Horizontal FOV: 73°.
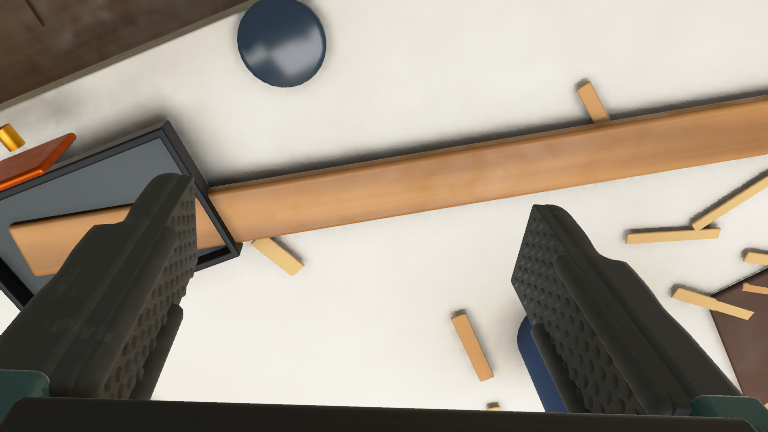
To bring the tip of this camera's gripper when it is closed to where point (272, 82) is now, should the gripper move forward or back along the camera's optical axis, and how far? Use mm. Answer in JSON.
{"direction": "forward", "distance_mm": 238}

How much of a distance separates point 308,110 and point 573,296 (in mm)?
329

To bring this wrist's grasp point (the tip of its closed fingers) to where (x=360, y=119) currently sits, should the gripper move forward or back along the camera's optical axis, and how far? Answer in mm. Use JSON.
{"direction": "forward", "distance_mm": 267}

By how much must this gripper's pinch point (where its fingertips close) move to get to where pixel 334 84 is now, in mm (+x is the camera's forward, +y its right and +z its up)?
(252, -33, 107)

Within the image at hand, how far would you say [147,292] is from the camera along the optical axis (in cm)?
9.9

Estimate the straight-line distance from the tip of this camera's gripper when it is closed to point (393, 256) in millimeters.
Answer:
334

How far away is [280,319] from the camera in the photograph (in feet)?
1.68

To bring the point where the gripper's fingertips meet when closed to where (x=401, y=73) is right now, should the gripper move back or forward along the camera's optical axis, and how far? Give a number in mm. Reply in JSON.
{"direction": "forward", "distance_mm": 252}

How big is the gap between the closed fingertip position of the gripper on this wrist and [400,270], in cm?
34.4

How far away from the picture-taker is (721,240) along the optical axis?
50.5 centimetres

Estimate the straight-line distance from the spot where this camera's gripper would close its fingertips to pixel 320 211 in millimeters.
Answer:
281

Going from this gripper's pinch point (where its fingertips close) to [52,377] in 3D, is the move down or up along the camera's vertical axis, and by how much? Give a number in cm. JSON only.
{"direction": "down", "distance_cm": 1.9}

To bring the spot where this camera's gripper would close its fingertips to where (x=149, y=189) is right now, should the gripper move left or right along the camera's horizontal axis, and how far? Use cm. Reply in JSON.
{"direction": "left", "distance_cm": 5.2}

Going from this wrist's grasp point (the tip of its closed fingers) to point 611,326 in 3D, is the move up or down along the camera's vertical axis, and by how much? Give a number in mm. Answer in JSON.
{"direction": "down", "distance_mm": 18}

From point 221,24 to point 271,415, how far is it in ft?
1.22

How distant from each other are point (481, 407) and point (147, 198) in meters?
0.54

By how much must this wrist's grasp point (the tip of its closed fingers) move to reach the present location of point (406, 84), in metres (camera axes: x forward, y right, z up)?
(0.257, 0.023, 0.108)

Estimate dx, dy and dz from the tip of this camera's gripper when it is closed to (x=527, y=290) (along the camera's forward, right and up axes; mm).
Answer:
(-3, 47, -17)

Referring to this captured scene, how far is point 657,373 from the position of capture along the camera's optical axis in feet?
0.31

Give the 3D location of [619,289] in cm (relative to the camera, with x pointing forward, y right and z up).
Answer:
(11.5, 5.2, -1.6)
